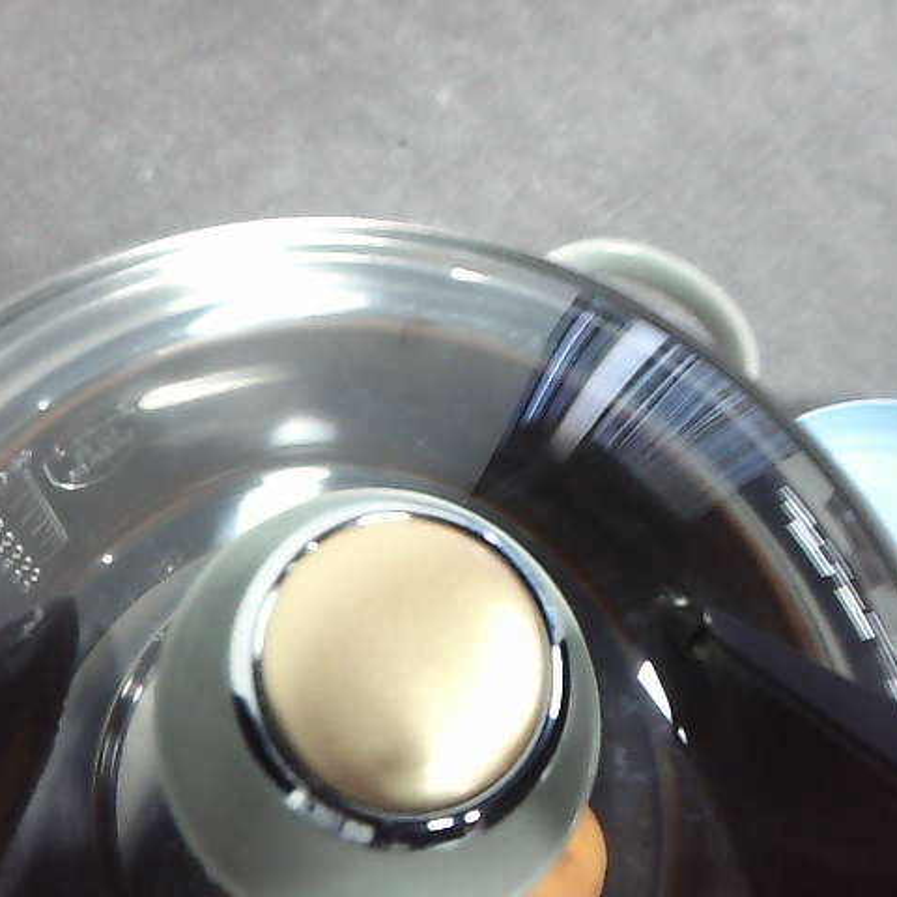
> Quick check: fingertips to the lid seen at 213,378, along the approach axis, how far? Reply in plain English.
Projected onto the approach axis, the distance from the fingertips to the lid seen at 213,378 comes to 88 millimeters.
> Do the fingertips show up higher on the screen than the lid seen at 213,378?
No.
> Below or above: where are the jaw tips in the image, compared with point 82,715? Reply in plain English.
In the image, the jaw tips are above point 82,715.
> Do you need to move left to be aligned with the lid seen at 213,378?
Yes
